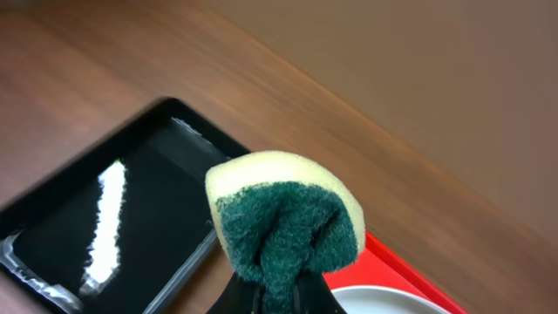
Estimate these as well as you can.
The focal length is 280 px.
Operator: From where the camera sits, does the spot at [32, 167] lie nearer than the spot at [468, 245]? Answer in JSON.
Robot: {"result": true}
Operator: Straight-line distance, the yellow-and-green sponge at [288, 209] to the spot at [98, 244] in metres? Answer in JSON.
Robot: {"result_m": 0.334}
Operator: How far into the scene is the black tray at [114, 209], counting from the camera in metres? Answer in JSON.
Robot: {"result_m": 0.343}
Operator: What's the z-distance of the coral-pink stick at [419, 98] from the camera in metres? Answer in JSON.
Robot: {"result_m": null}
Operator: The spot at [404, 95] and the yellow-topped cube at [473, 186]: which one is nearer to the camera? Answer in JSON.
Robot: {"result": null}
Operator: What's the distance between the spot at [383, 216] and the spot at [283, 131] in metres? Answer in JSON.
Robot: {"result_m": 0.218}
